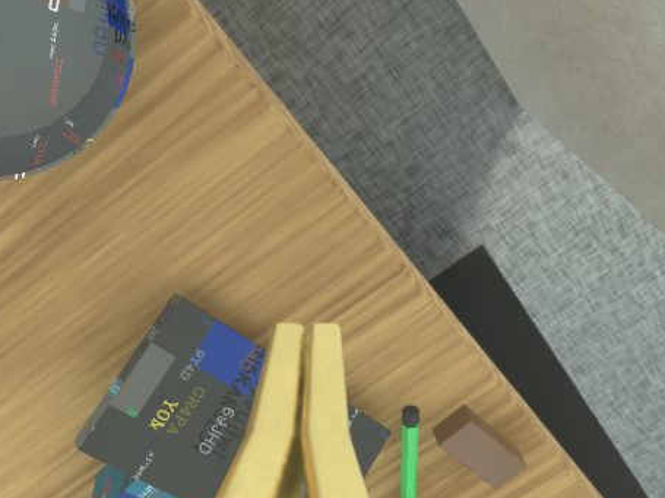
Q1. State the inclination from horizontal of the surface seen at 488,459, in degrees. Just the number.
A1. 0

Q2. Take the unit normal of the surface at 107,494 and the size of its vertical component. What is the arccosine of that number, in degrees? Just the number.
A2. 90

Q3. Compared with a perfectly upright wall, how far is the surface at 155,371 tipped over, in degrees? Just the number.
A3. 61

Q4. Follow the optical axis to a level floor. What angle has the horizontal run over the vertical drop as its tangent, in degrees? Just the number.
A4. 29

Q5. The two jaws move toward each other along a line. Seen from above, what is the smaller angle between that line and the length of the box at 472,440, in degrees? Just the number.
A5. 48

